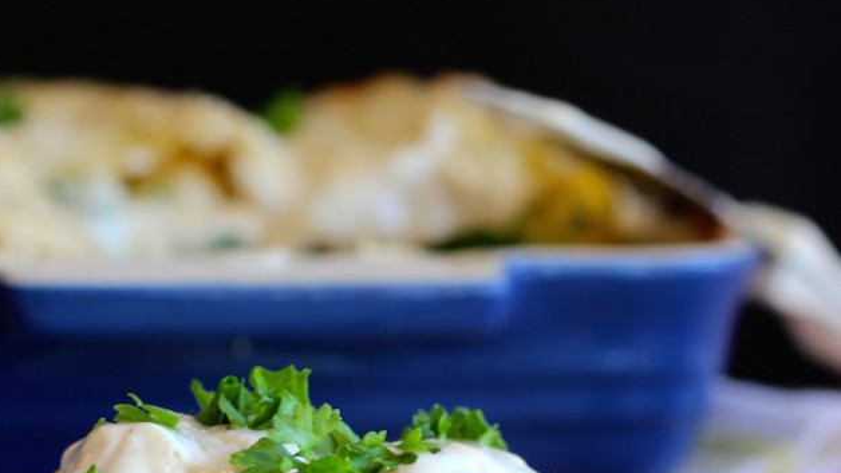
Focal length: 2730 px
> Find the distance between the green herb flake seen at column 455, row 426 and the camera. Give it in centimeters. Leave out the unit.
41.6
